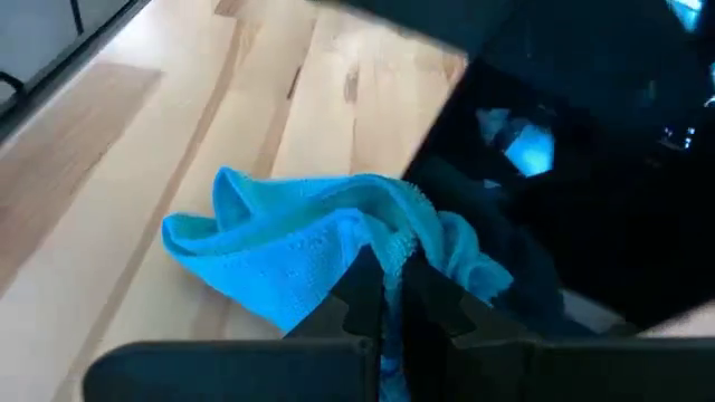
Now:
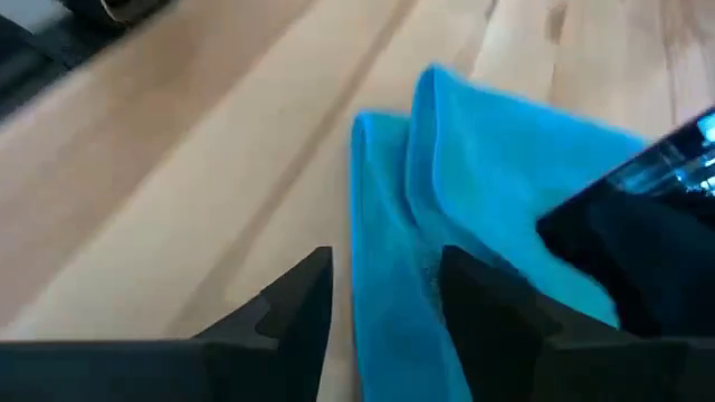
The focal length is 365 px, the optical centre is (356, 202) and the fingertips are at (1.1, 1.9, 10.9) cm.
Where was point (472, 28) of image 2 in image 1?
[275, 111]
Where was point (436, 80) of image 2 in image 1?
[231, 180]
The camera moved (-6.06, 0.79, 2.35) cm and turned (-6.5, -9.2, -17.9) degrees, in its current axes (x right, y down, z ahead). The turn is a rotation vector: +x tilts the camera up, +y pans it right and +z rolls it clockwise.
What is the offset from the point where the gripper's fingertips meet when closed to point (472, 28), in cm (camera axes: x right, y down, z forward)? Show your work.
Match in image 1: (275, 111)
Lens distortion: small
Corrected for the turn = (275, 111) rotated by (6.5, 9.2, 17.9) degrees = (371, 56)
Parallax in x = 371 - 472 = -101 px
Pixels from centre = 371 - 356 = 15 px
Depth = (focal length × move right - pixels from centre × move ahead) / parallax = (365 × (-6.06) - 15 × 2.35) / (-101) = (-2211.9 - 35.25) / (-101) = -2247.15 / (-101) = 22.2 cm
Right of the camera = (x - centre x) × depth / focal length = (472 - 356) × 22.2 / 365 = 7.1 cm
Down from the camera = (y - centre y) × depth / focal length = (28 - 202) × 22.2 / 365 = -10.6 cm
Offset = (right, down, depth) - fingertips = (7.1, -10.6, 22.2) - (1.1, 1.9, 10.9) = (6.0, -12.5, 11.3) cm
If I closed now, would that point be between the fingertips? no
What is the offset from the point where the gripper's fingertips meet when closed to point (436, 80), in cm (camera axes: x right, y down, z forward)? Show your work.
Match in image 1: (231, 180)
Lens distortion: small
Corrected for the turn = (231, 180) rotated by (6.5, 9.2, 17.9) degrees = (310, 112)
Parallax in x = 310 - 436 = -126 px
Pixels from centre = 310 - 356 = -46 px
Depth = (focal length × move right - pixels from centre × move ahead) / parallax = (365 × (-6.06) - (-46) × 2.35) / (-126) = (-2211.9 - (-108.1)) / (-126) = -2103.8 / (-126) = 16.7 cm
Right of the camera = (x - centre x) × depth / focal length = (436 - 356) × 16.7 / 365 = 3.7 cm
Down from the camera = (y - centre y) × depth / focal length = (80 - 202) × 16.7 / 365 = -5.6 cm
Offset = (right, down, depth) - fingertips = (3.7, -5.6, 16.7) - (1.1, 1.9, 10.9) = (2.6, -7.5, 5.8) cm
If I closed now, would that point be between the fingertips? no
